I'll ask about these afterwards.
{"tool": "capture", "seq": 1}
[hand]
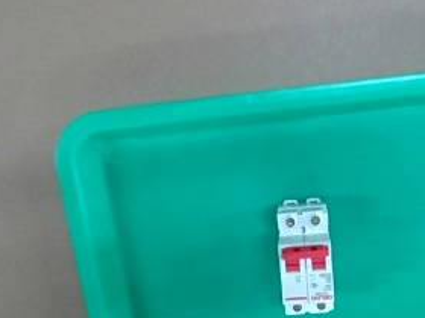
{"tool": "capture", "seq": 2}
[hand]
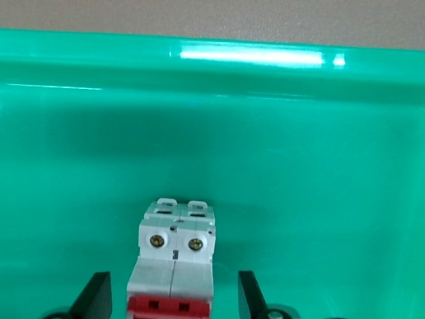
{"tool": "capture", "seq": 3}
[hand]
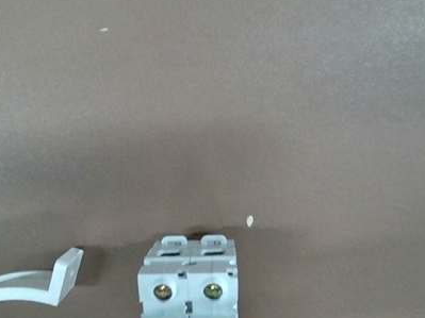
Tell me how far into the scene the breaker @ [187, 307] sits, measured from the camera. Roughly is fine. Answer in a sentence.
Along the camera's viewing axis, the breaker @ [187, 307] is 15 cm out.
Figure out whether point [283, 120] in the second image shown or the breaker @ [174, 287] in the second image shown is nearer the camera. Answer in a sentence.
From the camera's viewpoint, the closer of the breaker @ [174, 287] in the second image shown and point [283, 120] in the second image shown is the breaker @ [174, 287] in the second image shown.
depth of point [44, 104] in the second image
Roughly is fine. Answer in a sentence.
Point [44, 104] in the second image is at a depth of 17 cm.
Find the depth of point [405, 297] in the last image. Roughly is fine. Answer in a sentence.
Along the camera's viewing axis, point [405, 297] in the last image is 19 cm out.
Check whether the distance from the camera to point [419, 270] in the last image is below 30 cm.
Yes
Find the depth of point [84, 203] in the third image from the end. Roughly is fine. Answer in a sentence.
Point [84, 203] in the third image from the end is at a depth of 45 cm.
